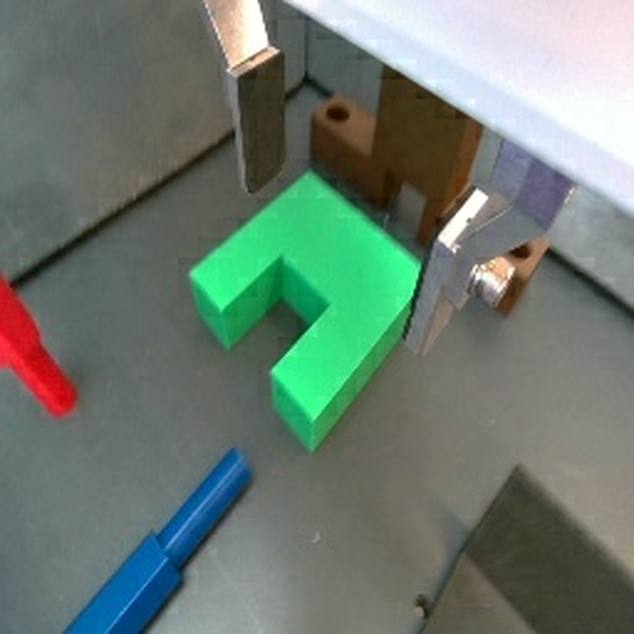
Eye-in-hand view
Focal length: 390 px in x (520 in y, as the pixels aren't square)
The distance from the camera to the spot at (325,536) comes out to 18.9 centimeters.
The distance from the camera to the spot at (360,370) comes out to 20.6 centimeters.
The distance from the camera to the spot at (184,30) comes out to 29.7 centimeters.
